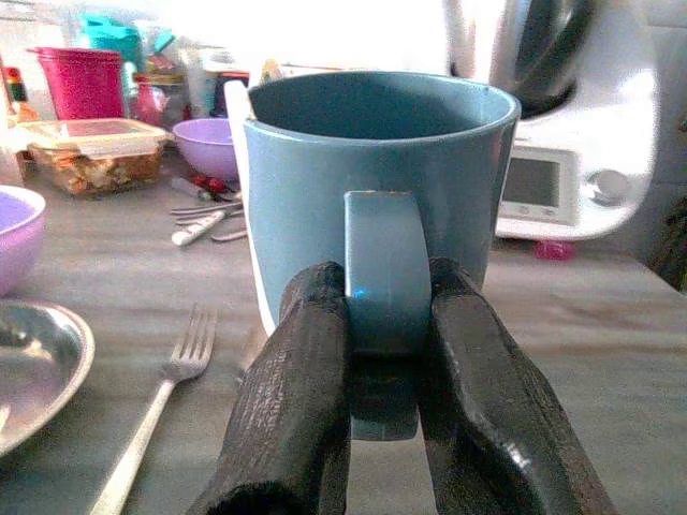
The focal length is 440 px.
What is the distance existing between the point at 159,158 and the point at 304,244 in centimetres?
47.3

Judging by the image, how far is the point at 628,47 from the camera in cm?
47.3

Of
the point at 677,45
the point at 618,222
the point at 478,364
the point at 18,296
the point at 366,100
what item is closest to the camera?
the point at 478,364

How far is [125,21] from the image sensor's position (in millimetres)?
651

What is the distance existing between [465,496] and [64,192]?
0.559 meters

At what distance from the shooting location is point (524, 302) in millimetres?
347

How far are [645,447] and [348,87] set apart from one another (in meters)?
0.231

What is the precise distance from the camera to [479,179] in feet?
0.329

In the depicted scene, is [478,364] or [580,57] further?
[580,57]

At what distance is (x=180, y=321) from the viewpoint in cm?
29.0

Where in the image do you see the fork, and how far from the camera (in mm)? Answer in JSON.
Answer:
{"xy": [154, 414], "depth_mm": 213}

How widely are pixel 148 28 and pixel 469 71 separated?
484mm

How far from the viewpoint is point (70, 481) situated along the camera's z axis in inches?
7.24

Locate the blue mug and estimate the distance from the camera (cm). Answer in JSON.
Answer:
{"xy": [376, 204], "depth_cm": 8.7}

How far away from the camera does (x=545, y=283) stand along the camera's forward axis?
1.237 feet

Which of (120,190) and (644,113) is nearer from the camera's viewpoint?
(644,113)

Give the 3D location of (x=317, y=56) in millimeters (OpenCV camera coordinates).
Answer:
(-36, -288, 639)

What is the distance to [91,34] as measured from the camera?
0.629 meters

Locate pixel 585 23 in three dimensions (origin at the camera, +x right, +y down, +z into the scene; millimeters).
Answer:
(229, -215, 406)
